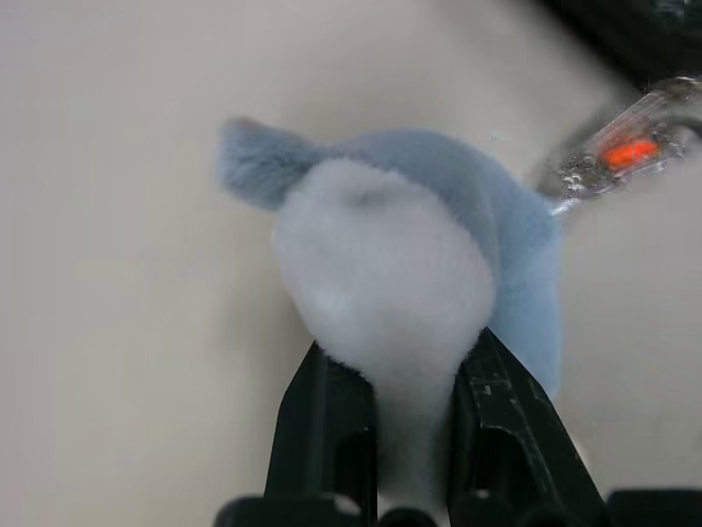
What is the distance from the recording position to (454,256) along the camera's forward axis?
6.4 centimetres

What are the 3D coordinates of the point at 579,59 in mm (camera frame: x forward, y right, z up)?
(116, 62, 56)

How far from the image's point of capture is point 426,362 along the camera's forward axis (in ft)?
0.213

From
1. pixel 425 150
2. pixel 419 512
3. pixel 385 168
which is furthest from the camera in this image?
pixel 425 150

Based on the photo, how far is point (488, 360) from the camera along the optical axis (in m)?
0.066

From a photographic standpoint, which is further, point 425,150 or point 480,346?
point 425,150

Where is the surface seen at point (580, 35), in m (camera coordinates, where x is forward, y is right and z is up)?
(0.117, 0.063, 0.063)

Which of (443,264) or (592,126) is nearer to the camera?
(443,264)

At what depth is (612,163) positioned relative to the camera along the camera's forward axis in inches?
4.32

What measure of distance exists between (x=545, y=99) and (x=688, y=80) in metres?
0.032

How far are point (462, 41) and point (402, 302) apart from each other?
0.344 feet

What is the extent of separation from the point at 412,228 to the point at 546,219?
0.059 meters

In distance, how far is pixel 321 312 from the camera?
0.065 metres

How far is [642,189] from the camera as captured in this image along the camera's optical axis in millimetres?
106

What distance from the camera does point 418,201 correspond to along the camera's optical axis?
6.7cm

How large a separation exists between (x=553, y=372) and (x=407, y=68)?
0.331 ft

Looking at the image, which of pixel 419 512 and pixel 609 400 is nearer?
pixel 419 512

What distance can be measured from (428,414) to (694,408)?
0.074 meters

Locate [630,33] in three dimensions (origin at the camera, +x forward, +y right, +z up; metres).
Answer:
(0.110, 0.072, 0.060)

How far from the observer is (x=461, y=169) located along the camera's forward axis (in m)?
0.103

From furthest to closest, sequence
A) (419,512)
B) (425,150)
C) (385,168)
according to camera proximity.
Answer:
(425,150) > (385,168) > (419,512)

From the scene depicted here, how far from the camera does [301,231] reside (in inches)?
2.59

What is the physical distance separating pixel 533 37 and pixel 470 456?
11.6 centimetres
